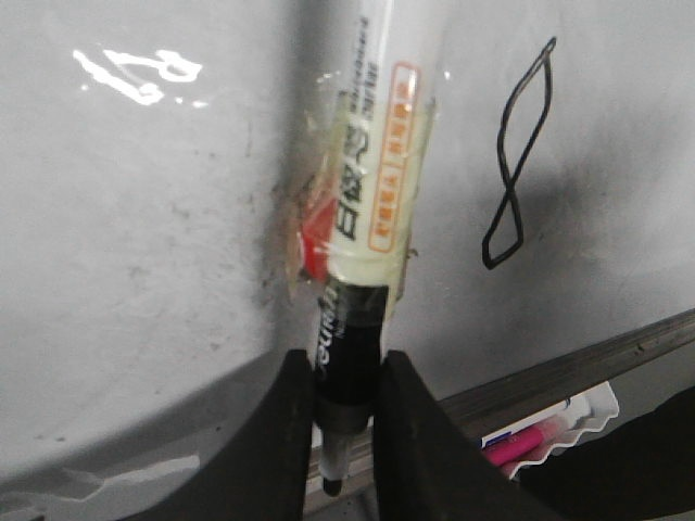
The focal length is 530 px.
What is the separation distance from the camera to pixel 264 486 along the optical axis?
0.07m

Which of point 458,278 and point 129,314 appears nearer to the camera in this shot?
point 129,314

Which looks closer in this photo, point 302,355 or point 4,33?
point 4,33

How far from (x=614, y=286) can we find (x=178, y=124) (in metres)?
0.20

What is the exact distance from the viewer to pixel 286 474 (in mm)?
70

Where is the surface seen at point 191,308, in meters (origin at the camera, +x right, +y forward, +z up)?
(-0.030, 0.104, -0.014)

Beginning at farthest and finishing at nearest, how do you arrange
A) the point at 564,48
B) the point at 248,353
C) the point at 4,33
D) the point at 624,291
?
the point at 624,291
the point at 564,48
the point at 248,353
the point at 4,33

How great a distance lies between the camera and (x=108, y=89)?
8.2cm

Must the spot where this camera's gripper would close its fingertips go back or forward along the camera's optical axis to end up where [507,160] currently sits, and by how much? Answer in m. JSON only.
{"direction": "forward", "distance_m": 0.036}

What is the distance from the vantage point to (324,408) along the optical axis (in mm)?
114

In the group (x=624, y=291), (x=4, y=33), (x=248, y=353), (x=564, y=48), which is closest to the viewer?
(x=4, y=33)

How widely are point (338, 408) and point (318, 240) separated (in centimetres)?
3.6

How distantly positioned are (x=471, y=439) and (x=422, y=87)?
130 millimetres

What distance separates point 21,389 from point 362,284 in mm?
62

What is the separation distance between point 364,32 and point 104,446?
91 mm

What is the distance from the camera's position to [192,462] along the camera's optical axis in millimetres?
119

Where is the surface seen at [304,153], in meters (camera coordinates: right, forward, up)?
(-0.009, 0.106, 0.017)

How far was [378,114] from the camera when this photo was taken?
0.303ft

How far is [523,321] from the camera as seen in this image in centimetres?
19.1

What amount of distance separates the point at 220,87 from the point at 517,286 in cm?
12.5

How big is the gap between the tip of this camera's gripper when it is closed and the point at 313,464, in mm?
36

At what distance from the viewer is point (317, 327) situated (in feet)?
0.41

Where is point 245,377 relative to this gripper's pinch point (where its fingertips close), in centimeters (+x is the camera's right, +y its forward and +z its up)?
(-2.2, 0.2, 0.2)

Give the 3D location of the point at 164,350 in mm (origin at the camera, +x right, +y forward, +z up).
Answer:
(-36, 104, -22)

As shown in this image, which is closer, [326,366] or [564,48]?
[326,366]

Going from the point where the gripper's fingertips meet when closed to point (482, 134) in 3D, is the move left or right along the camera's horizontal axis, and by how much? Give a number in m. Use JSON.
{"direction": "right", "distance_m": 0.036}

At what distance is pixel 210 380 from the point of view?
0.371 feet
